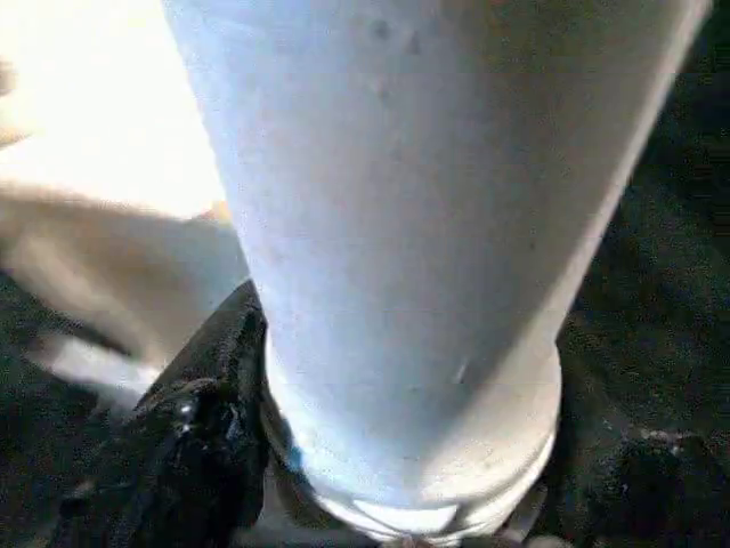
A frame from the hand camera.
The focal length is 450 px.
Query: What's the z-distance of the spot at pixel x=307, y=517 from the camera?
Result: approx. 3.3 inches
